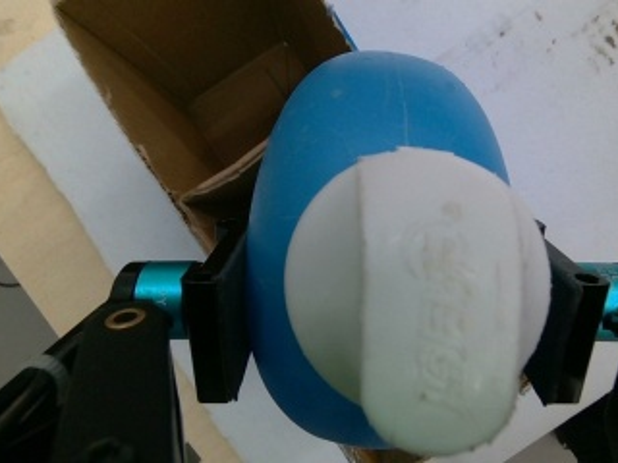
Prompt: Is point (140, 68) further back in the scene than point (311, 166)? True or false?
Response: true

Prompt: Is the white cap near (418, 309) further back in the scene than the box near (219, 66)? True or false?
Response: false

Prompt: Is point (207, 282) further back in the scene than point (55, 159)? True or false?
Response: false

